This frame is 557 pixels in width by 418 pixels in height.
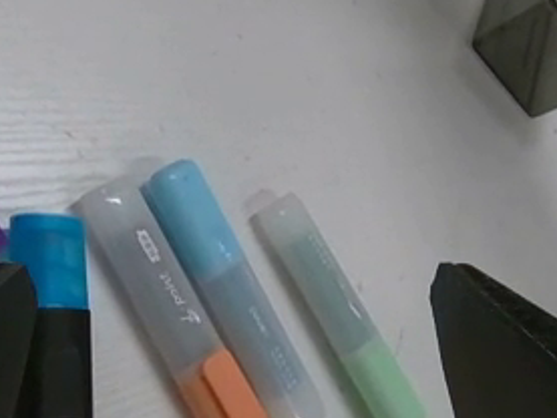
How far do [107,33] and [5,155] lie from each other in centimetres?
7.6

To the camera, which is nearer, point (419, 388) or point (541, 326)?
point (541, 326)

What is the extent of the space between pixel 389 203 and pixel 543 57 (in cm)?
18.0

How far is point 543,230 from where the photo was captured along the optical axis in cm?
51.4

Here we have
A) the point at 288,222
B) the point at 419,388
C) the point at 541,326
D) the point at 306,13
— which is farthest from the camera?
the point at 306,13

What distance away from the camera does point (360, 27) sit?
44.5 cm

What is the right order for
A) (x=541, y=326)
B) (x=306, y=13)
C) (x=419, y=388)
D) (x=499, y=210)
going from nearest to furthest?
1. (x=541, y=326)
2. (x=419, y=388)
3. (x=306, y=13)
4. (x=499, y=210)

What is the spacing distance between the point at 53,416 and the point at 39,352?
0.066 ft

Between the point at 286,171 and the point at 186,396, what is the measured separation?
0.402 ft

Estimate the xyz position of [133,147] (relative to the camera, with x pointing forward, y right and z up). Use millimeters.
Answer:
(310, -57, 24)

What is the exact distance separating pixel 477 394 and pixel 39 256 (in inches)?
6.70

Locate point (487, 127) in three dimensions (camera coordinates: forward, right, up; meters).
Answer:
(0.506, 0.134, 0.052)

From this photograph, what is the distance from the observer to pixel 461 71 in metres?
0.506

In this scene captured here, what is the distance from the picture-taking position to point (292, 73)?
0.391 m

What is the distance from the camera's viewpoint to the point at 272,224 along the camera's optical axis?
0.342 metres

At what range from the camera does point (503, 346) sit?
0.354 feet

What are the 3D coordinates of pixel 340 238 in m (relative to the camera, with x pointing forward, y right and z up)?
(0.376, 0.029, -0.014)

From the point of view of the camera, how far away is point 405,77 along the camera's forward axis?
18.11 inches

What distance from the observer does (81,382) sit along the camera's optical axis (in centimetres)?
24.9

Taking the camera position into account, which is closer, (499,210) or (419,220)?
(419,220)

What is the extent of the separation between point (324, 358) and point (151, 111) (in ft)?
0.426

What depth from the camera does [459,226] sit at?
0.448 metres

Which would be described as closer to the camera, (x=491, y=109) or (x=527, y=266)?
(x=527, y=266)
